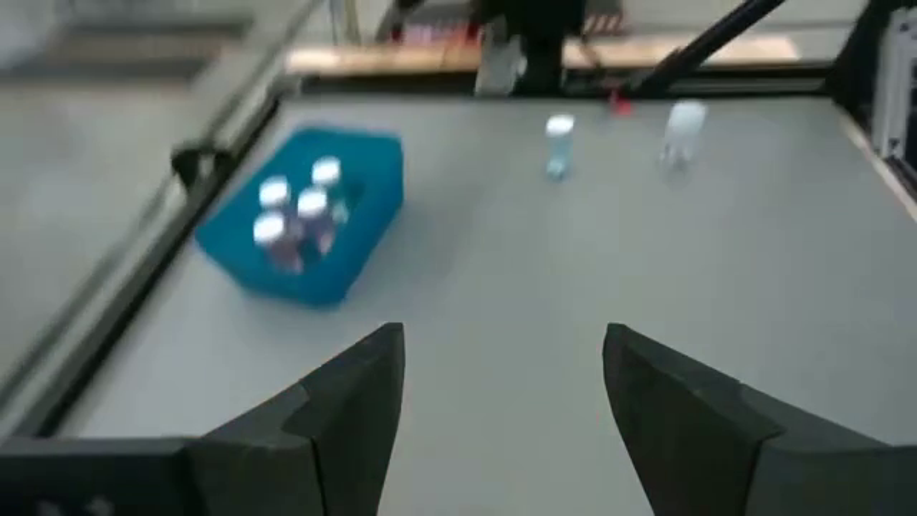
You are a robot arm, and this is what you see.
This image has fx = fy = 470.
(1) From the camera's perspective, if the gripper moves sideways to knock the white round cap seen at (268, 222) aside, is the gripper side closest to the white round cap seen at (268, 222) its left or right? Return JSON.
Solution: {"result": "left"}
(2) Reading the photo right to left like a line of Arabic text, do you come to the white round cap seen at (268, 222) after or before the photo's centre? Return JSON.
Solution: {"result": "after"}
